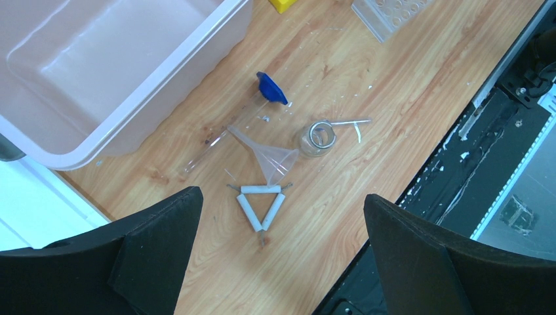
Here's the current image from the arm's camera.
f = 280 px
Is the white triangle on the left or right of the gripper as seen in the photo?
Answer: Left
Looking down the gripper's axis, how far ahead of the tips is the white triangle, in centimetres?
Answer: About 12.2 cm
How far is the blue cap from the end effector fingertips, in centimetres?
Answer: About 24.2 cm
